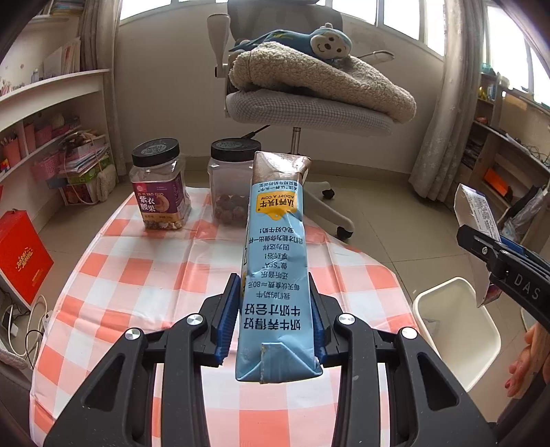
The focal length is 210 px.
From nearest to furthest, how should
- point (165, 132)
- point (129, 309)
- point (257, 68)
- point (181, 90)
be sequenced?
point (129, 309) → point (257, 68) → point (181, 90) → point (165, 132)

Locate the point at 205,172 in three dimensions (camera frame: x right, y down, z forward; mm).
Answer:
(-398, -340, 1220)

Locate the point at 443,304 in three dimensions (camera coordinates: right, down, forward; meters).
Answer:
(0.407, 0.180, 0.350)

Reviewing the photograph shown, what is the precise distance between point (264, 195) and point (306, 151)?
1230 millimetres

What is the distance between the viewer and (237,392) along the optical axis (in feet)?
0.622

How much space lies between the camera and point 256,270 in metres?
0.082

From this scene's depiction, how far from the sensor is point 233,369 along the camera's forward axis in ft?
0.701

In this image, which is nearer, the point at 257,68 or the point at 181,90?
the point at 257,68

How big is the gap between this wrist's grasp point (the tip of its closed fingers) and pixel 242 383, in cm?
16.7

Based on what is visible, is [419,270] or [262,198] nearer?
[262,198]

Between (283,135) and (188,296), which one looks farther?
(283,135)

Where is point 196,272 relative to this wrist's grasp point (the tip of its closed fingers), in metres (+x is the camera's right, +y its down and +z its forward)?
(-0.120, 0.037, 0.194)

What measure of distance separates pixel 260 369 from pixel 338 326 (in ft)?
0.109

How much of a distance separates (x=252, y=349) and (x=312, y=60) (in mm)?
529

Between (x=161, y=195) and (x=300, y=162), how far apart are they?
315mm

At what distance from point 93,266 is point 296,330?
1.388ft

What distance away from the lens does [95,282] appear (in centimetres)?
27.3

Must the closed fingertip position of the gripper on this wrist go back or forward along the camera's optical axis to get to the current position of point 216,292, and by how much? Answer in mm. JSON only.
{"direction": "forward", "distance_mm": 171}

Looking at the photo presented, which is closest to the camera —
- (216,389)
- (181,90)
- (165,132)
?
(216,389)

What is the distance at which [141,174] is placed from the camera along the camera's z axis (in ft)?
1.025

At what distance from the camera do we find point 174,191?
0.349 meters

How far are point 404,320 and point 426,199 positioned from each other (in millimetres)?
1352

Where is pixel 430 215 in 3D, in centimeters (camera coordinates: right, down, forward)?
(100.0, -7.6, 105.4)

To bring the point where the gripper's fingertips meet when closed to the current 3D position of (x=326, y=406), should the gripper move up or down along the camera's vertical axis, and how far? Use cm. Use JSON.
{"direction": "down", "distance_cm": 17.6}

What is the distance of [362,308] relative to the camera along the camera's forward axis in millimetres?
289

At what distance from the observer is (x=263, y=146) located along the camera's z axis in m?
1.199

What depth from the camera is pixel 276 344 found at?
0.216ft
